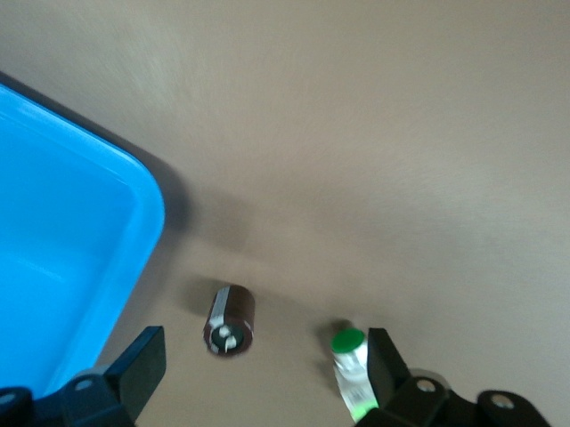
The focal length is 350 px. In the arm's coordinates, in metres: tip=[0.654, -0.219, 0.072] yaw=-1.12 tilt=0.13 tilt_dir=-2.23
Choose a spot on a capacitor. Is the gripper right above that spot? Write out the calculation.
Capacitor: pixel (228, 329)
Going straight down, the gripper lands at: (266, 283)
Gap right in the image ≈ -0.022 m
Gap up in the image ≈ -0.009 m
Image right, in the arm's axes = (cos(yaw), sin(yaw)) = (cos(-1.12), sin(-1.12)) = (0.436, -0.900)
Image up, in the arm's axes = (-sin(yaw), cos(yaw)) = (0.900, 0.436)
Move = gap right × image right + gap up × image up = -0.022 × (0.436, -0.900) + (-0.009) × (0.900, 0.436) = (-0.018, 0.016) m
Target = tip + move = (0.654, -0.219) + (-0.018, 0.016) = (0.636, -0.203) m
Length of the move = √((-0.018)² + 0.016²) = 0.024 m
Lined up (within 0.02 m)? 0.024 ≥ 0.02, so no
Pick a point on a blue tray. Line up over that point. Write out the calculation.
Blue tray: pixel (82, 206)
Going straight down, the gripper lands at: (266, 283)
Gap right in the image ≈ -0.117 m
Gap up in the image ≈ 0.059 m
Image right, in the arm's axes = (cos(yaw), sin(yaw)) = (cos(-1.12), sin(-1.12)) = (0.436, -0.900)
Image up, in the arm's axes = (-sin(yaw), cos(yaw)) = (0.900, 0.436)
Move = gap right × image right + gap up × image up = -0.117 × (0.436, -0.900) + 0.059 × (0.900, 0.436) = (0.002, 0.131) m
Target = tip + move = (0.654, -0.219) + (0.002, 0.131) = (0.656, -0.088) m
Length of the move = √(0.002² + 0.131²) = 0.131 m
Lined up before moving (within 0.02 m)? 0.131 ≥ 0.02, so no
